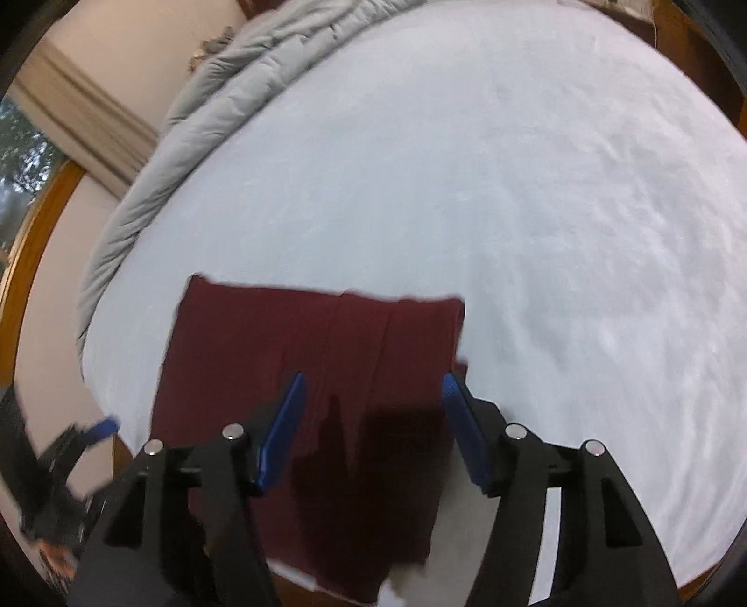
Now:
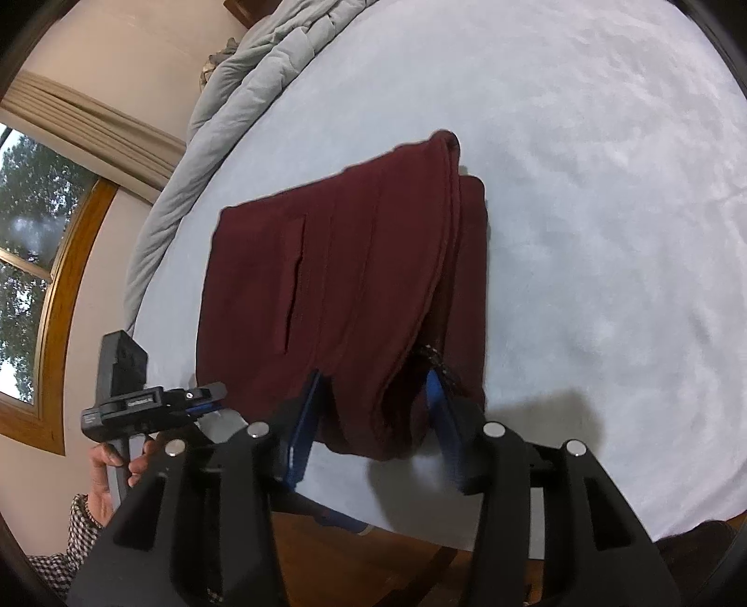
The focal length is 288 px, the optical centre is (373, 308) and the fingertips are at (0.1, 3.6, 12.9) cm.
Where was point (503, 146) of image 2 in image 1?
[498, 307]
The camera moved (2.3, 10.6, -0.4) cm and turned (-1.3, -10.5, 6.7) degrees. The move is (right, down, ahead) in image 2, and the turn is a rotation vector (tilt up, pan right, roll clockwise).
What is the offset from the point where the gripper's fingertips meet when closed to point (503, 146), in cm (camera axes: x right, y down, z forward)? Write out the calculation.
Same point in image 1: (498, 307)
Lens distortion: too large to triangulate
Depth by eye ~ 18.0 cm
Right of the camera ~ 10.0 cm
Down from the camera ~ -12.5 cm
From the fingertips = (right, down, depth) - fingertips = (10.0, -12.5, 18.0) - (0.1, 3.6, 12.9) = (9.9, -16.1, 5.1) cm
Between the fingers? no
